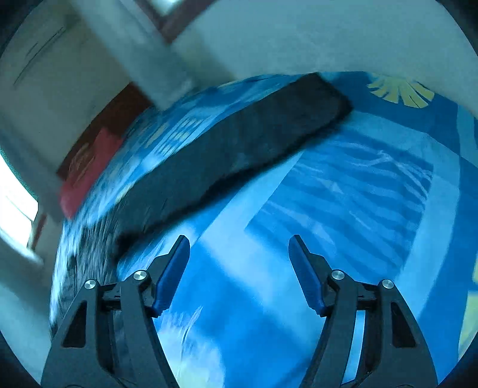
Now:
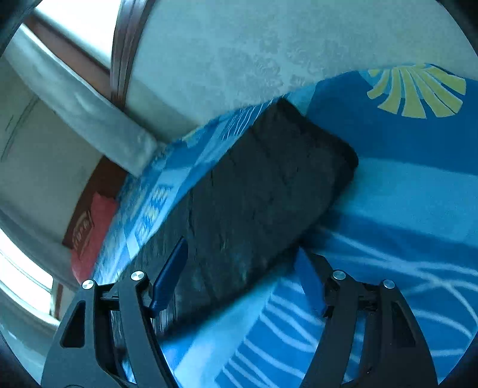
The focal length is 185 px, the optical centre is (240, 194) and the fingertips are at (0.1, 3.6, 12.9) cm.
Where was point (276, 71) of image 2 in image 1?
[315, 57]
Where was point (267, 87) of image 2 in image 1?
[304, 65]
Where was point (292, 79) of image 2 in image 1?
[323, 65]
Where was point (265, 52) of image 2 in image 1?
[312, 43]
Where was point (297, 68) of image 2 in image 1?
[328, 60]
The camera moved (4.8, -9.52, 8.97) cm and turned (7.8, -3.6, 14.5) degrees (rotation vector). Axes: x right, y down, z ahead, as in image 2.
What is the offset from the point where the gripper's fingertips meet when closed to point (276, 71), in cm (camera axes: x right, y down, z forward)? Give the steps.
In image 1: (315, 57)
Lens distortion: too large to triangulate
Depth: about 20.8 cm
Right of the camera: about 5.0 cm
Down from the camera: about -16.6 cm
From the fingertips = (right, down, depth) - fingertips = (5.0, -16.6, 20.8) - (0.1, 3.6, 12.9) = (4.9, -20.2, 7.9) cm
Would closing now pinch that exact spot? no
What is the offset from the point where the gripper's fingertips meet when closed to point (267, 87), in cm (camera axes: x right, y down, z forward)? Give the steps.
In image 1: (304, 65)
Lens distortion: too large to triangulate
Depth: about 24.4 cm
Right of the camera: about 4.1 cm
Down from the camera: about -16.1 cm
From the fingertips = (right, down, depth) - fingertips = (4.1, -16.1, 24.4) - (0.1, 3.6, 12.9) = (4.0, -19.7, 11.5) cm
Would closing now pinch that exact spot? no
